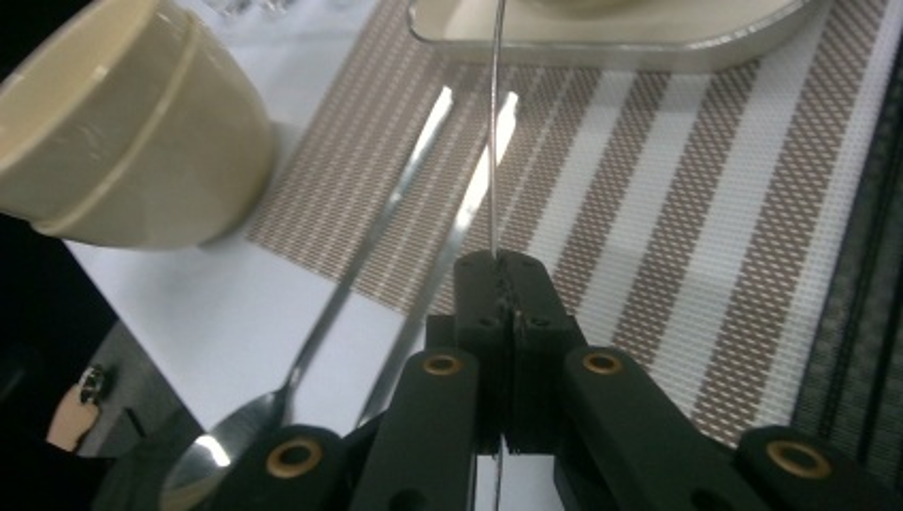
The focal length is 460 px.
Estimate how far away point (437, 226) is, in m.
0.167
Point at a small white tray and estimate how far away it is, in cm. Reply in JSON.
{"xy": [665, 26], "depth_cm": 14.6}
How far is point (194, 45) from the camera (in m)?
0.191
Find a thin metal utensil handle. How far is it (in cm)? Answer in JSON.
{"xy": [437, 118], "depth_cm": 19.1}
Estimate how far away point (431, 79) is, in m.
0.203
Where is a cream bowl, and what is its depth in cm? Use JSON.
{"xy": [179, 190], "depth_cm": 19.7}
